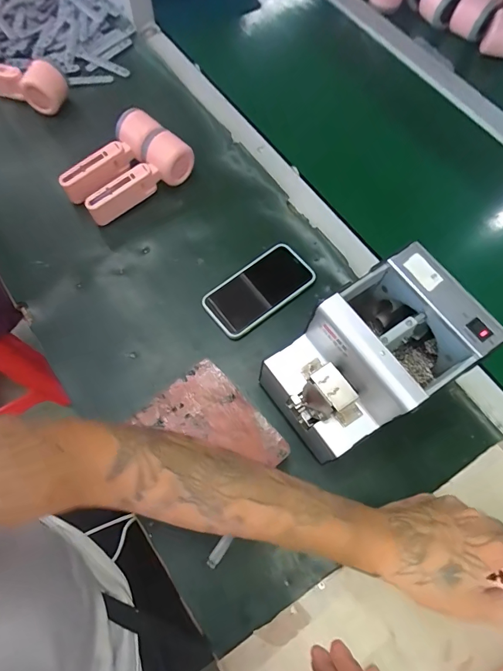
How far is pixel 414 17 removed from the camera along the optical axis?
2.544 ft

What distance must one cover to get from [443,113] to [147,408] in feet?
2.989

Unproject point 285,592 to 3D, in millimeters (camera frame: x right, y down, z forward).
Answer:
(35, 274, 390)

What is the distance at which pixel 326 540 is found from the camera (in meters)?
0.305

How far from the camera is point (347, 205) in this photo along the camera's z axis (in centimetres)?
111.1

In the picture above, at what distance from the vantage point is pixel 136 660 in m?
0.435

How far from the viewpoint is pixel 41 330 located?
1.566 ft

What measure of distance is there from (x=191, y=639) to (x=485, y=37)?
3.387ft

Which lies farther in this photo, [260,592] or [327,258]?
[327,258]

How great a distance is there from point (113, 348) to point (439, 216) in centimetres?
103.8

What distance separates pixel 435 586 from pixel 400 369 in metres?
0.178

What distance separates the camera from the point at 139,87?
25.70 inches

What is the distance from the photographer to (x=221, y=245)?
55.4 centimetres

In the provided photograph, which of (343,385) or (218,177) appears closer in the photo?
(343,385)

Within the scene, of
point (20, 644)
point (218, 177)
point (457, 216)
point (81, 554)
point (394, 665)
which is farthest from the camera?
point (457, 216)

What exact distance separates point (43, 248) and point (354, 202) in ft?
2.664

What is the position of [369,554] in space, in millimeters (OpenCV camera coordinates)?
(95, 180, 307)

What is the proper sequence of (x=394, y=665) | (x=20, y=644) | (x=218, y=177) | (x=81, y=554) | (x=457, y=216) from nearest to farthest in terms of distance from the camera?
(x=20, y=644) < (x=394, y=665) < (x=81, y=554) < (x=218, y=177) < (x=457, y=216)

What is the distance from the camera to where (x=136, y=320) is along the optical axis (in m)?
0.504

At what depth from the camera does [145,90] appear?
2.113ft

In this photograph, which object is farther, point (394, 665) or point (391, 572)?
point (394, 665)

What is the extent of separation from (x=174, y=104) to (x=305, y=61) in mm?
661

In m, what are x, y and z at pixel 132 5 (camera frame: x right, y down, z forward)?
(-0.200, -0.537, 0.684)
